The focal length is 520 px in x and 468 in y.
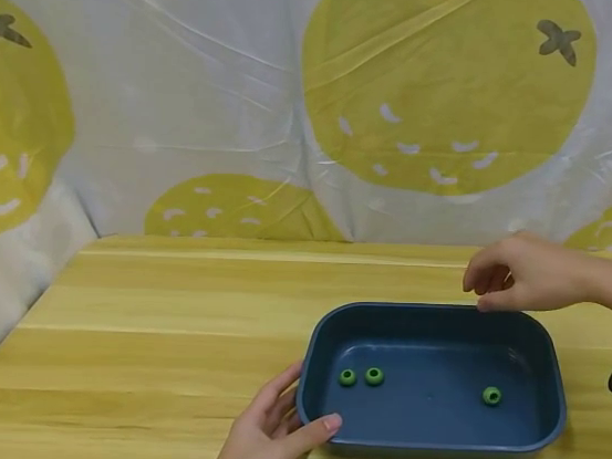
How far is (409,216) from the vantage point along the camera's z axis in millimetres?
695

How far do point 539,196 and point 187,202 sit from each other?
47.1cm

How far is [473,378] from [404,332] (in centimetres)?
9.1

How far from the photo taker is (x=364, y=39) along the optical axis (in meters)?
0.515

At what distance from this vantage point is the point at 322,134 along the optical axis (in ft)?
2.031

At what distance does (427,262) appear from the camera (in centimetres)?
70.5

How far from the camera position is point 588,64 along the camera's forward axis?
499 mm

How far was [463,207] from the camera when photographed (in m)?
0.665

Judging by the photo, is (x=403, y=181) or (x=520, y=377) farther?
(x=403, y=181)

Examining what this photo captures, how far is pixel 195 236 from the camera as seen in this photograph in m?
0.796

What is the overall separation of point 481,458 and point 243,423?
22.3 cm

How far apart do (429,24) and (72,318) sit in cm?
55.9

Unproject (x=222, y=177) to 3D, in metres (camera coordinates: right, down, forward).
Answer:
(-0.103, -0.075, 0.701)

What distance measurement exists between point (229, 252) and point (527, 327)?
0.412 meters

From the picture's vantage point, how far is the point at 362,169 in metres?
0.643

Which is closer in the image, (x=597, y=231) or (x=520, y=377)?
(x=520, y=377)

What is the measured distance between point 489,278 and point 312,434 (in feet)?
0.745

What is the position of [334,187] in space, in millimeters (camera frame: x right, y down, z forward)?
(37, -60, 682)

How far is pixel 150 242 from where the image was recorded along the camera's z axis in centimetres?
79.9

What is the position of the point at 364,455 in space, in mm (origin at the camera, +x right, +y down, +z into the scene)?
(58, 239, 522)
